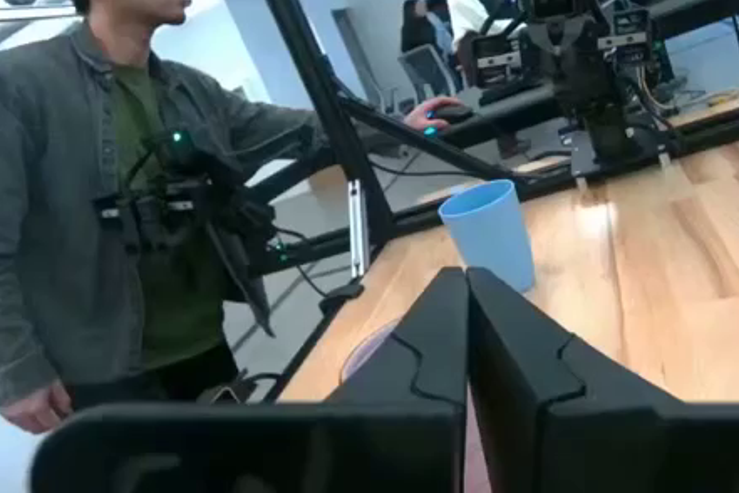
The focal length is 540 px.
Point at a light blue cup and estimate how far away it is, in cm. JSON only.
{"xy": [481, 215], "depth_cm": 50.4}
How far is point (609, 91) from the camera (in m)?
0.69
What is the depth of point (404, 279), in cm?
69.0
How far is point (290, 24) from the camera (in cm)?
77.6
